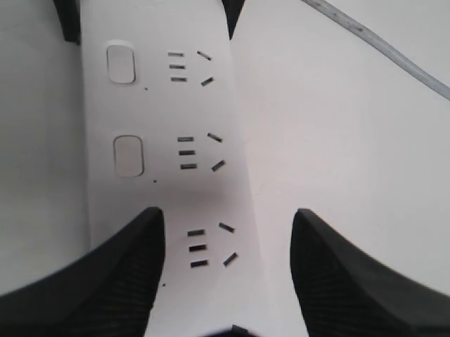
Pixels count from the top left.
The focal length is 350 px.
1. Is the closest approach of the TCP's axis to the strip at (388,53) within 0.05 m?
no
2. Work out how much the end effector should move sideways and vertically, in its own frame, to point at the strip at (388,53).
The gripper should go 0.123 m to the right and 0.053 m up.
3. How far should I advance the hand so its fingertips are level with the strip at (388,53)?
Estimated 0.169 m.
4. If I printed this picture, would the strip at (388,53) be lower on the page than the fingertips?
No.
